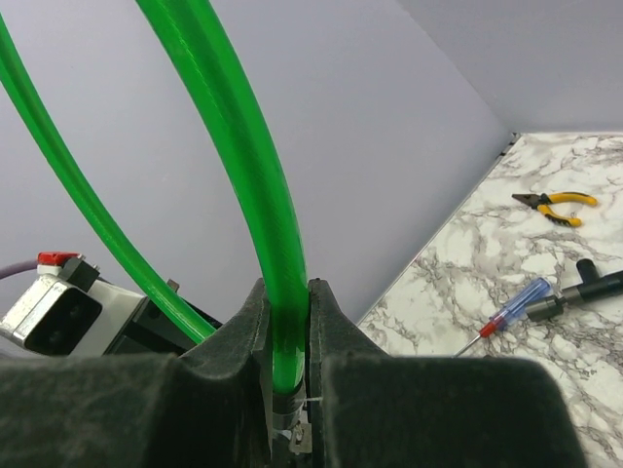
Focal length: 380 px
Question: Figure out the depth difference between the spot at (473,136) and the closer spot at (61,197)
Use centimeters.
Answer: 16.7 cm

Question: How far is the spot at (569,310) located from the spot at (290,137) in centimeters?
Answer: 56.0 cm

Question: Under 140 cm from the camera, the spot at (400,69)?
Answer: Yes

Question: Depth estimate for the spot at (89,65), please. Use centimeters.
Answer: 65.0 cm

Question: What distance separates the spot at (290,137) from the camera in centimeters?
Answer: 77.3 cm

Question: Which has the larger distance to the camera, the spot at (569,310) or the spot at (116,192)?
Answer: The spot at (116,192)

Question: Not the pixel distance, the real one: how far is the spot at (116,192) from the spot at (473,136) in centimeters?
Answer: 76.1 cm

